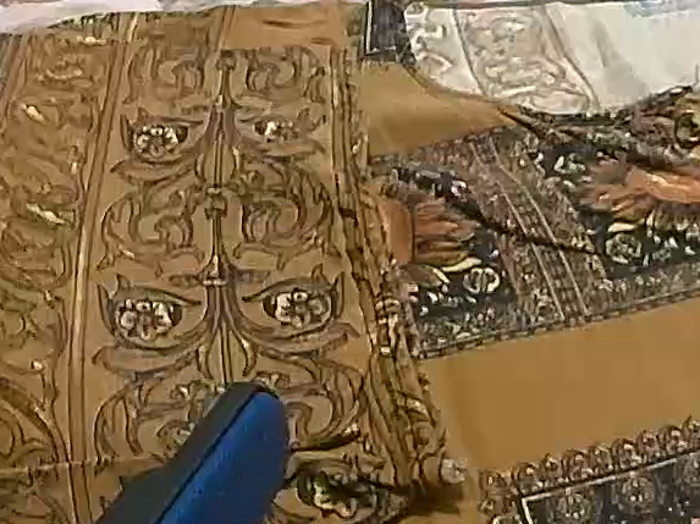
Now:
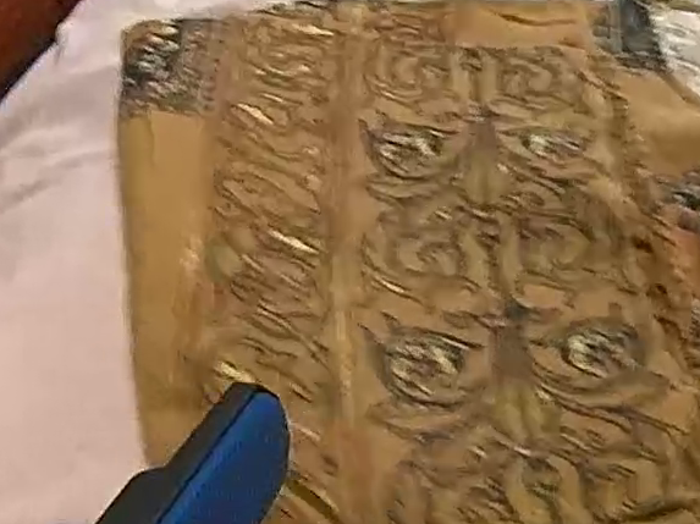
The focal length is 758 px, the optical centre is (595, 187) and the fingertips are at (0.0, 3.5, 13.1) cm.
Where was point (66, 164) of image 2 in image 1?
out of view
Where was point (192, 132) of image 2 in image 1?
out of view
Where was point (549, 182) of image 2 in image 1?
[271, 161]
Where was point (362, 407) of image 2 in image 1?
[87, 350]
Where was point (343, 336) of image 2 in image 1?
[80, 292]
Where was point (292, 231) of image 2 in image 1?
[48, 206]
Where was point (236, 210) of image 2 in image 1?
[1, 188]
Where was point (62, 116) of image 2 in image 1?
out of view
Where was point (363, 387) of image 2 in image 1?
[91, 334]
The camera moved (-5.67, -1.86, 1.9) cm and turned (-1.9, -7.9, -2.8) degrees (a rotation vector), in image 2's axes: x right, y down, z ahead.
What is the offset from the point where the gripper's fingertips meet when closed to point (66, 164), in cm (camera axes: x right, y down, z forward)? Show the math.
In image 1: out of view, so can't triangulate
Depth: about 19.6 cm
Right of the camera: about -16.7 cm
Down from the camera: about -0.7 cm
From the fingertips = (right, down, depth) - fingertips = (-16.7, -0.7, 19.6) - (0.0, 3.5, 13.1) = (-16.7, -4.2, 6.5) cm
Between the fingers? no
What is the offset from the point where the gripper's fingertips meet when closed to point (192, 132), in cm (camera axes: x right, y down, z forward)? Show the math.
In image 1: out of view, so can't triangulate
Depth: about 18.0 cm
Right of the camera: about -10.7 cm
Down from the camera: about -1.5 cm
From the fingertips = (right, down, depth) - fingertips = (-10.7, -1.5, 18.0) - (0.0, 3.5, 13.1) = (-10.7, -5.0, 4.9) cm
Between the fingers? no
